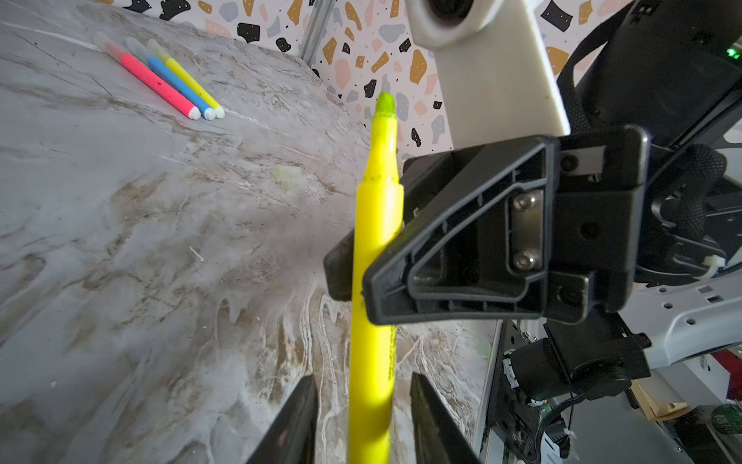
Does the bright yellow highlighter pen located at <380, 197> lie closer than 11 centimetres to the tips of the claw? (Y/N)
Y
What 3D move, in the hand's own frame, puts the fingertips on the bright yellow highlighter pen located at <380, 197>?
right by 0.5 centimetres; up by 6.4 centimetres; forward by 1.4 centimetres
